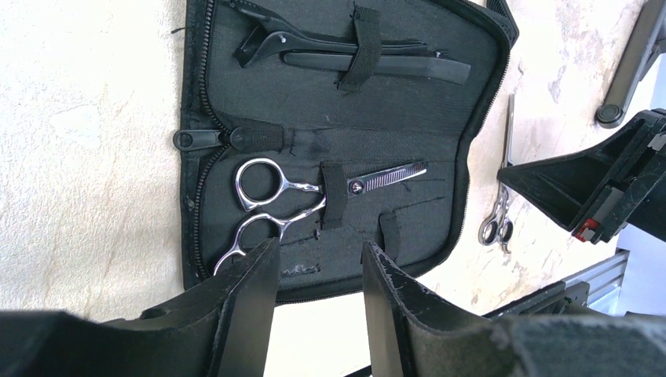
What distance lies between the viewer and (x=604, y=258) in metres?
0.58

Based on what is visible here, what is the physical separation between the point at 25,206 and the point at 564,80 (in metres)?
0.46

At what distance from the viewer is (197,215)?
15.6cm

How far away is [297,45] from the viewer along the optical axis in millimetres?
151

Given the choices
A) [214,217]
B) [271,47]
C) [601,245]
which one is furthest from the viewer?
[601,245]

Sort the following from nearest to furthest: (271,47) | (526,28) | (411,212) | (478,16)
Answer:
(271,47) → (478,16) → (411,212) → (526,28)

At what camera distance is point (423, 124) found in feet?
0.79

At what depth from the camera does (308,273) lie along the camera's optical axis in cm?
20.7

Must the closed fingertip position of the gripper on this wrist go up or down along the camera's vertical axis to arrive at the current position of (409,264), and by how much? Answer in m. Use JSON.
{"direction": "down", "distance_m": 0.032}

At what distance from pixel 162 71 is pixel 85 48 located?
0.03m

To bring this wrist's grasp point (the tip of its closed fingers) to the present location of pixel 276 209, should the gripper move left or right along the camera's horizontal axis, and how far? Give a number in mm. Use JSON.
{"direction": "left", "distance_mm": 26}

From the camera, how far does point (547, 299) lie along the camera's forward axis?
450 mm

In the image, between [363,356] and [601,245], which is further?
[601,245]

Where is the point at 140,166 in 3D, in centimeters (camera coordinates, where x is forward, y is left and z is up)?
(15.2, 9.0, 1.1)

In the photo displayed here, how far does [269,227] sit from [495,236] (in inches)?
10.22

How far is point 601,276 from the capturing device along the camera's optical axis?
576mm

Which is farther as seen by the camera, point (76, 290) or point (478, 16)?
point (478, 16)

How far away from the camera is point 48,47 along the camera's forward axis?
4.98 inches

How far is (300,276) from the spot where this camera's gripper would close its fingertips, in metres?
0.06

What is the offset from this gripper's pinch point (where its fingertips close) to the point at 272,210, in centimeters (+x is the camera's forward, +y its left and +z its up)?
(3.7, 2.8, 1.4)

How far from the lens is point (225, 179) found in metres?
0.17

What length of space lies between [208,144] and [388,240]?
0.448 feet

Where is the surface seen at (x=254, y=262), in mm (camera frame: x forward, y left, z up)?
(109, 27, -23)

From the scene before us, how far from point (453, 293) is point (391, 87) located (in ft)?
0.70

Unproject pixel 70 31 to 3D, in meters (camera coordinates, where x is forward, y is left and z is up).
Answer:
(0.129, 0.104, 0.062)

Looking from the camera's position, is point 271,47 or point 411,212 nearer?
point 271,47

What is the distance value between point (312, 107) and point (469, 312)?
0.457 feet
